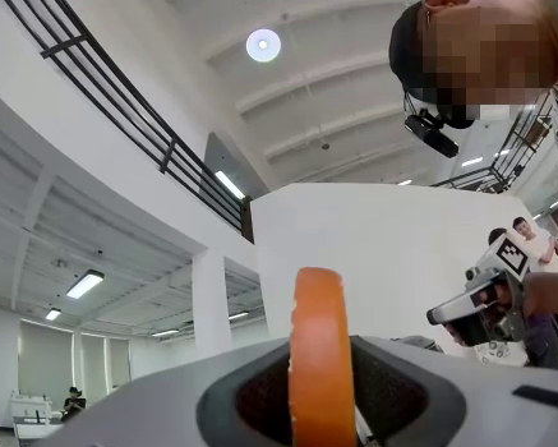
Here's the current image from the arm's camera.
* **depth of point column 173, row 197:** 165.6 centimeters
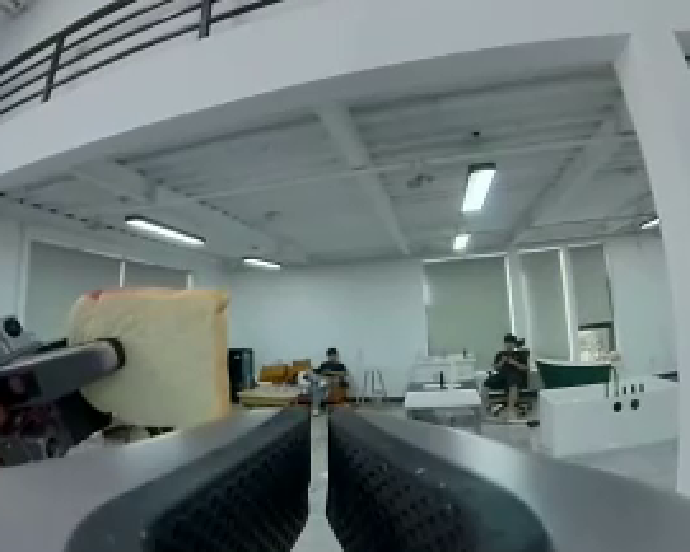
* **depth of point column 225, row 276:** 701.8 centimeters
